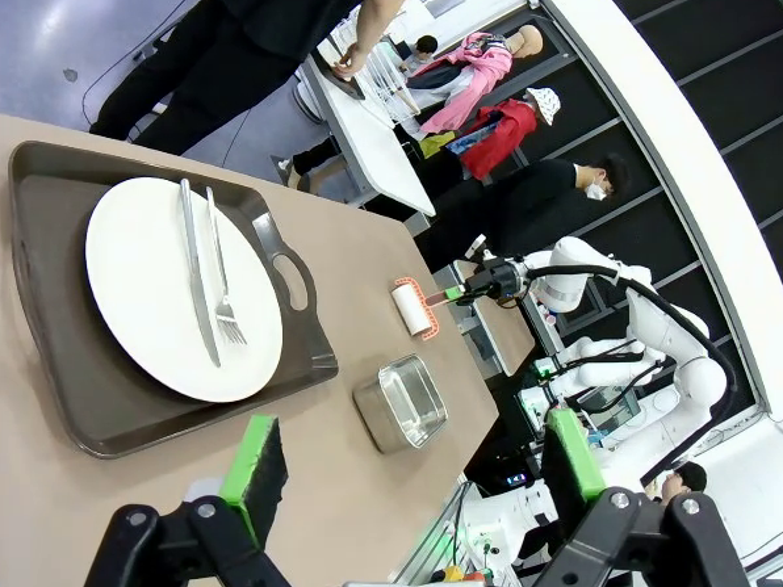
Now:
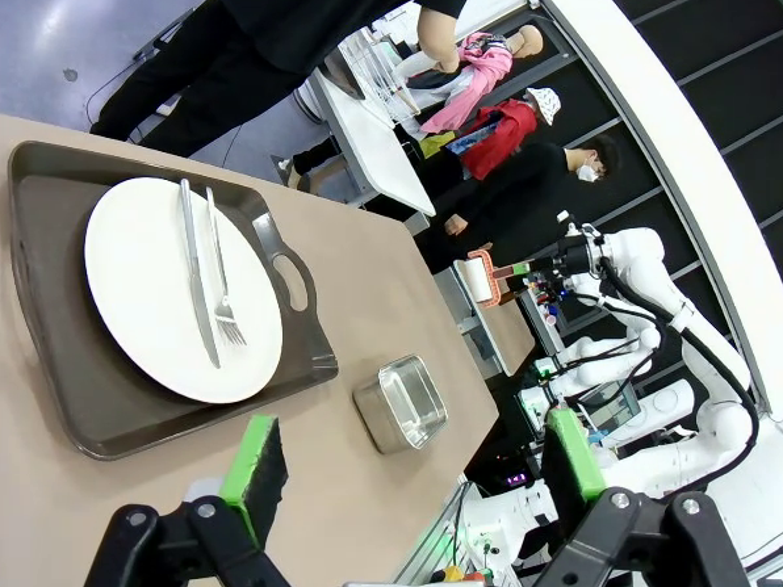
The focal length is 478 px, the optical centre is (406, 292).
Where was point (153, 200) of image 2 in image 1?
[152, 199]
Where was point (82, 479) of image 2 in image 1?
[82, 478]
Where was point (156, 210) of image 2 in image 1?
[156, 210]
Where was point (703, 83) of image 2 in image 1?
[703, 83]
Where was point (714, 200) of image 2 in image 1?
[713, 200]
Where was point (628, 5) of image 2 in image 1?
[628, 5]
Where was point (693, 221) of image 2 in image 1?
[692, 221]
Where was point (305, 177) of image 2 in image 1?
[305, 177]
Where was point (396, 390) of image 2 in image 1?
[395, 390]
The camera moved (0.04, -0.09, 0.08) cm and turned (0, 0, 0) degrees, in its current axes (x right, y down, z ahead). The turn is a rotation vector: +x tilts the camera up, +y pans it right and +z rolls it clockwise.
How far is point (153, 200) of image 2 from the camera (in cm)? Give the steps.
Same point in image 1: (152, 199)
Lens distortion: too large to triangulate
Depth by eye ~ 44.8 cm
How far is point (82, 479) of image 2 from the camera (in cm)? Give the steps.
Same point in image 1: (82, 478)
Lens distortion: too large to triangulate
Depth by eye ~ 27.2 cm
